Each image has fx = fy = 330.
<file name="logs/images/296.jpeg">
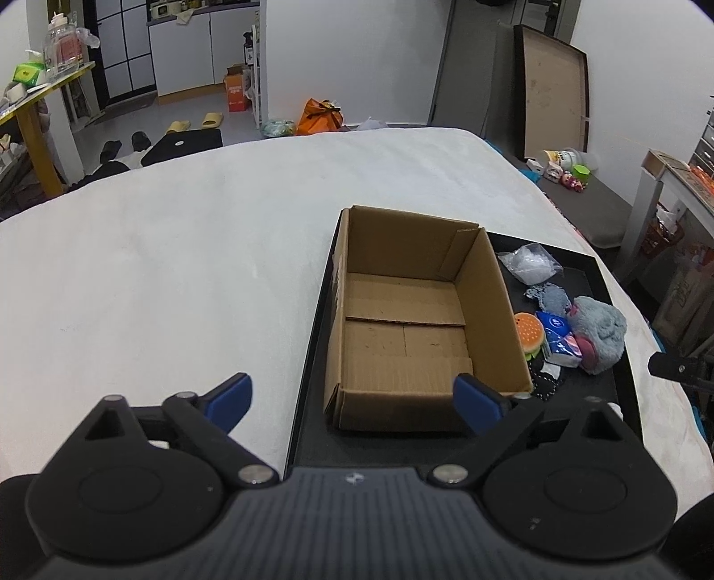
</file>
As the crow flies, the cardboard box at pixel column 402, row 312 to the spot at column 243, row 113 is 191 centimeters.
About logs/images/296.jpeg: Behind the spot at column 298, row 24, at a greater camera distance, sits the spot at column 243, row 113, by 68 centimeters.
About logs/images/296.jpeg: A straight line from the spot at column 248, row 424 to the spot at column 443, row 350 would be 20 centimeters long.
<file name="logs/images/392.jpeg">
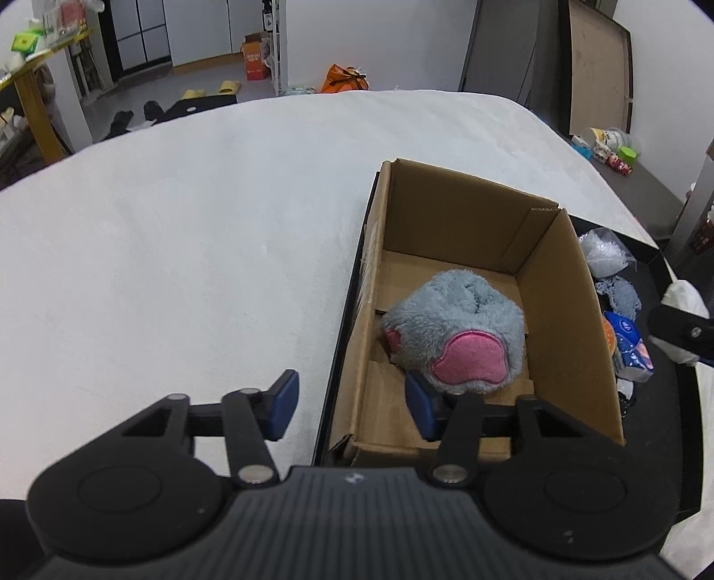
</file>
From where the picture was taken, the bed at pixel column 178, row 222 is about 32 centimeters away.
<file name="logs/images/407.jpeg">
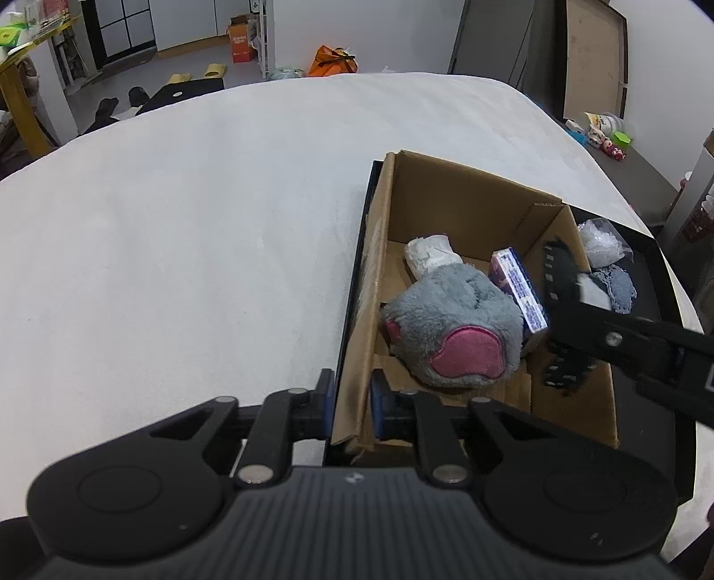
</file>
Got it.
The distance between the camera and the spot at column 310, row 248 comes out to 29 centimeters.
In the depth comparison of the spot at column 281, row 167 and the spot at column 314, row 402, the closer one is the spot at column 314, row 402.
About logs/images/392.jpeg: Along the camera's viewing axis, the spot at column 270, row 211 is 33 centimeters out.
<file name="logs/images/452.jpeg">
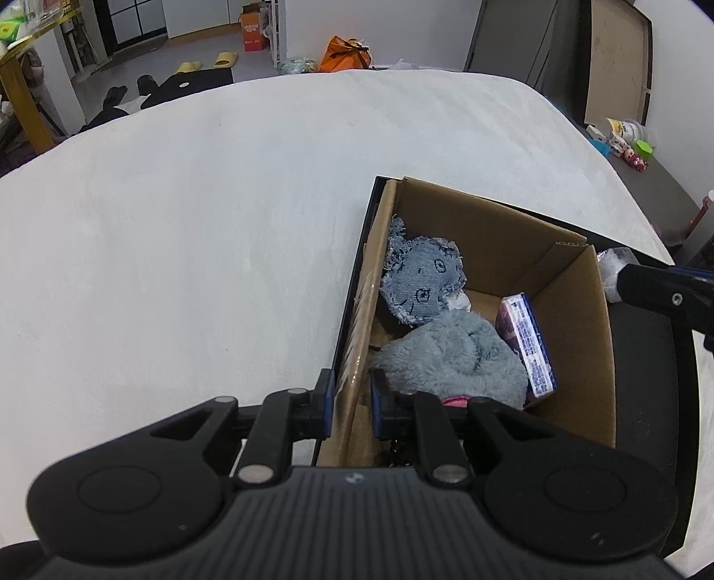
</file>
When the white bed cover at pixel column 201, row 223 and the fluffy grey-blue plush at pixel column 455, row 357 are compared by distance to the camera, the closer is the fluffy grey-blue plush.
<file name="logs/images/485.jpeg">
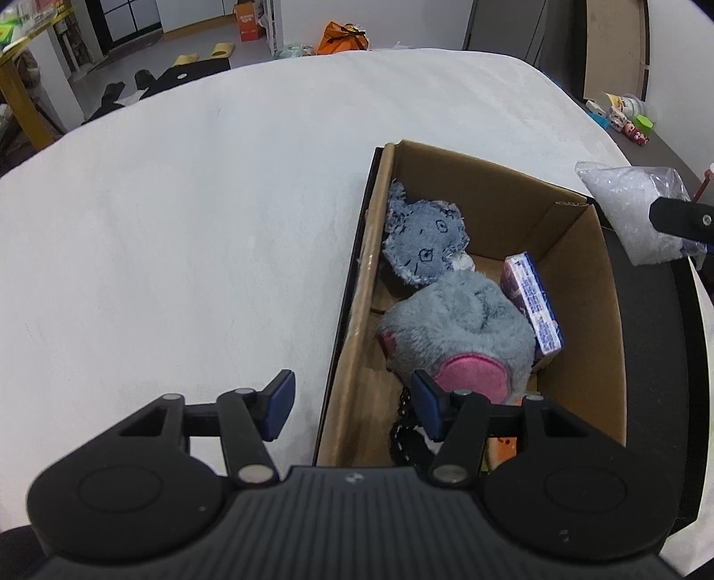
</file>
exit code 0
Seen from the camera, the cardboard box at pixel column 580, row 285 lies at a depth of 18 centimeters.
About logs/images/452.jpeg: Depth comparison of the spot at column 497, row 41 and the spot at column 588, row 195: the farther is the spot at column 497, row 41.
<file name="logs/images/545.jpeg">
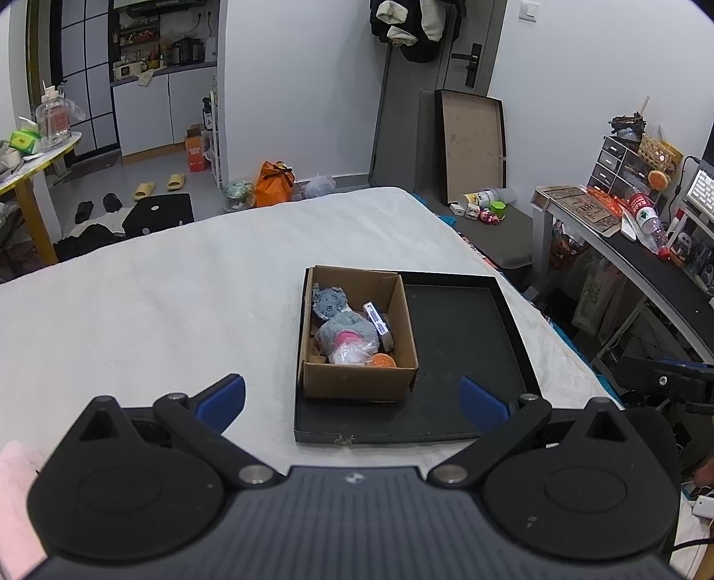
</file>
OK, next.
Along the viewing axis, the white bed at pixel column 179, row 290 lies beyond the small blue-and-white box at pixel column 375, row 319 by 9 centimeters.
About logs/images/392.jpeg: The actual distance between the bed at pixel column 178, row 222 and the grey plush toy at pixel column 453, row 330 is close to 30 centimeters.
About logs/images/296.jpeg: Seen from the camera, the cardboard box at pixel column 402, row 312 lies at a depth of 34 centimeters.
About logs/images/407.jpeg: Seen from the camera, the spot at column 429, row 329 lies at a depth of 18 centimeters.
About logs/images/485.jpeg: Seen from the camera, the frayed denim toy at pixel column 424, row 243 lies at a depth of 19 centimeters.
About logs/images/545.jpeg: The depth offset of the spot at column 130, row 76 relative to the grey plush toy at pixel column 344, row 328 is 119 centimeters.
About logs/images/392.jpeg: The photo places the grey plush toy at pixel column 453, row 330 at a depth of 17 centimeters.
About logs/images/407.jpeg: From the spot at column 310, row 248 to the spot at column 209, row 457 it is 24 centimeters.
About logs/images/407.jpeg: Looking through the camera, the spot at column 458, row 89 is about 50 centimeters away.
